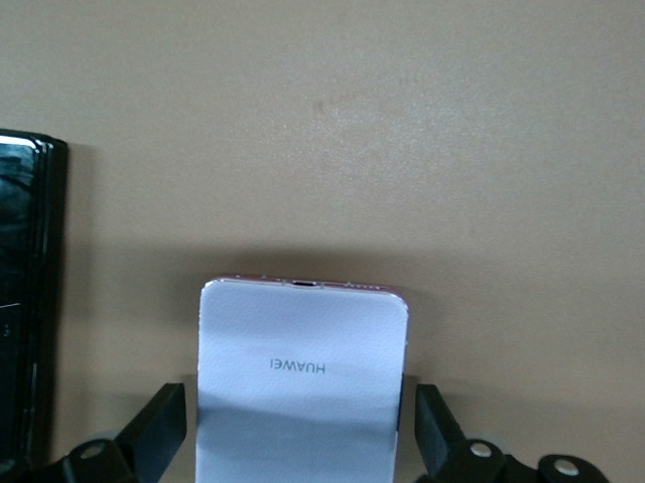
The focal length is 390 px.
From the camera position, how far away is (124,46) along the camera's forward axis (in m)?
0.142

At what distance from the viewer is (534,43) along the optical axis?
138 millimetres

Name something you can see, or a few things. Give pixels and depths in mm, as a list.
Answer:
- long slim black phone [25,301]: 141 mm
- pale lavender phone [303,382]: 139 mm

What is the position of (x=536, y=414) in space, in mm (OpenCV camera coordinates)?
(83, 66, 152)

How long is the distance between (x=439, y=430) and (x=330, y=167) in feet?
0.311

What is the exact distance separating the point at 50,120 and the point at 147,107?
0.037 m

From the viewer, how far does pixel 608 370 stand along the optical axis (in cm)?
15.0

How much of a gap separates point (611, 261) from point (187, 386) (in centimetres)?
17.1

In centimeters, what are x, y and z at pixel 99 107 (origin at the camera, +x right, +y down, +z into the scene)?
(-8.4, -5.2, 14.4)

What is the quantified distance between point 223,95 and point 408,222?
0.273ft

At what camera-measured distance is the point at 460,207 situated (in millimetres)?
145

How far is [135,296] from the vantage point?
15.2 centimetres

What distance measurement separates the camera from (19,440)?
147mm

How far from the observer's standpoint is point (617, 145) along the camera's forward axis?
141 mm

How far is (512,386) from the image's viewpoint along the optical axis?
0.497ft
